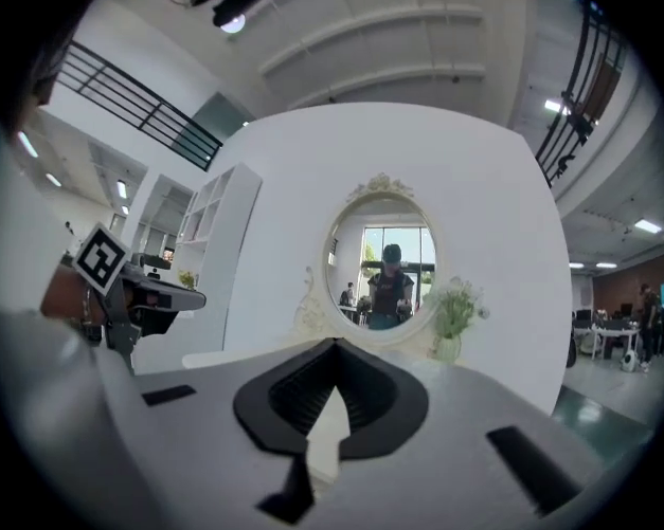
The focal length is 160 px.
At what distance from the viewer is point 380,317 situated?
0.567 meters

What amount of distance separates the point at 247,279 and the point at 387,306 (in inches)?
32.73

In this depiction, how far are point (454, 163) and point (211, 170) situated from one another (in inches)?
134.28

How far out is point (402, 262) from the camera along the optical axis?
1.908ft

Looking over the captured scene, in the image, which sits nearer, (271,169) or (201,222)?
(201,222)

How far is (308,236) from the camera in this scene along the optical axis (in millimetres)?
783

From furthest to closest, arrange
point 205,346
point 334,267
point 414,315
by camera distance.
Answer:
point 205,346 → point 334,267 → point 414,315

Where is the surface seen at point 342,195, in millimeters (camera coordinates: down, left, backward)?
(-350, -52, -754)

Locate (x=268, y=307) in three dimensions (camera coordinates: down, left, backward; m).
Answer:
(0.225, 0.336, -0.801)

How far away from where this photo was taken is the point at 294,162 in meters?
1.026

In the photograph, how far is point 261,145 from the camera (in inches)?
56.76

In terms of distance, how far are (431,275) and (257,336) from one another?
2.914 feet

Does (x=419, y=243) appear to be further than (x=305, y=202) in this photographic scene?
No

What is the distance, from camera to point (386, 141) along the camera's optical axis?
28.69 inches

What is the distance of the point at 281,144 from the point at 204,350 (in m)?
1.772

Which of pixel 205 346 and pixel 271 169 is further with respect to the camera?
pixel 271 169

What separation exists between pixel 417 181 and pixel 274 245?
2.645 ft

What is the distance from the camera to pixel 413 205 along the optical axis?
0.580 metres

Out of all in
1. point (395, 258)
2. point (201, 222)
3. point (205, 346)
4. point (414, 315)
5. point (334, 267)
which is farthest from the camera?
point (201, 222)

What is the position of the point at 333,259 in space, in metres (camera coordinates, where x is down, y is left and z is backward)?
(-0.024, -0.005, -0.713)

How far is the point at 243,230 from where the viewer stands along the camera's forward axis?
1.070m

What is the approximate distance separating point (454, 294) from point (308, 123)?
166.5 centimetres

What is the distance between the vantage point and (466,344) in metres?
0.403
